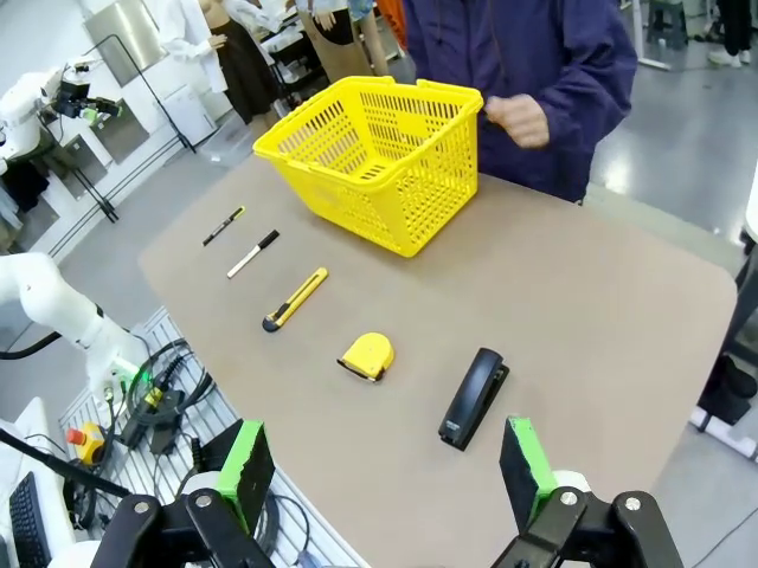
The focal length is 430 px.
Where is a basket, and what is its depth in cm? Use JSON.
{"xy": [377, 153], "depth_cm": 88.2}
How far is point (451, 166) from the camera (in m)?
0.622
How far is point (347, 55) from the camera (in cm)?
212.9
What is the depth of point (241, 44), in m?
2.088
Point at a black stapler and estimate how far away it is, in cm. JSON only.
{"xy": [486, 375], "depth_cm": 47.3}
